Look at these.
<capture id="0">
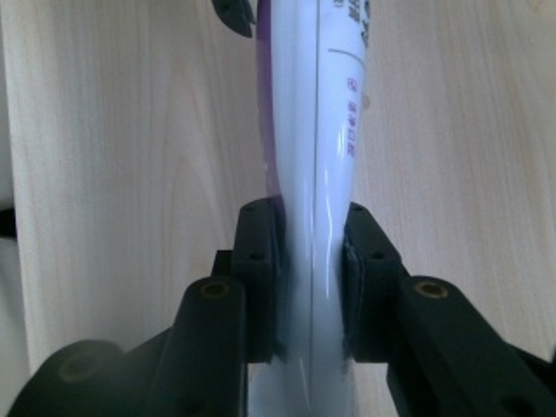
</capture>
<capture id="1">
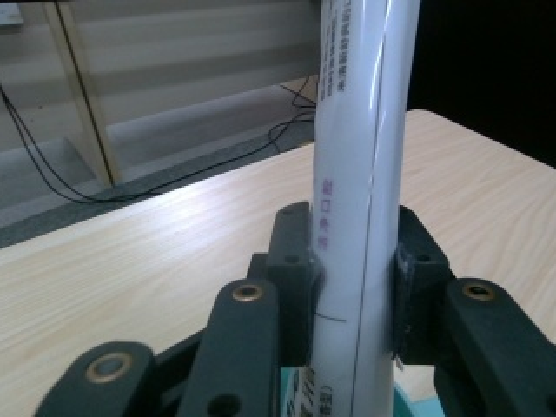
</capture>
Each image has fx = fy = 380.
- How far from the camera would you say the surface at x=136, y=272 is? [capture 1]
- 29.9 centimetres
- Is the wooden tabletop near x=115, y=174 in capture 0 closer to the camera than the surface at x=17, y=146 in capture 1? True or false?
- true
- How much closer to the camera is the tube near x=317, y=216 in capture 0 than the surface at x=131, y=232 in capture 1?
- 25.4 centimetres
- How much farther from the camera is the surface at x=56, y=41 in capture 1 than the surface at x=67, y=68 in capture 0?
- 99.3 centimetres
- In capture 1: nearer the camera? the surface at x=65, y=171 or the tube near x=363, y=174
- the tube near x=363, y=174
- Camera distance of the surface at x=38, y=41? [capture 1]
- 112.3 centimetres
